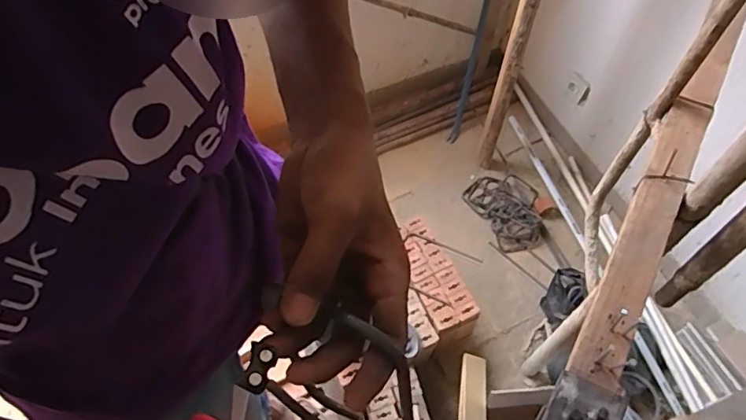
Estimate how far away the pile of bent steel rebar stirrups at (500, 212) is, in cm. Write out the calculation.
Opposite edges: (480, 176), (534, 247)
Real size ≈ 31.0 cm
Apparent size = √((534 − 480)² + (247 − 176)²) = 89 px
Focal length ≈ 540 px
Distance = focal length × real size ÷ apparent size = 540 × 31.0 ÷ 89 = 188.1 cm
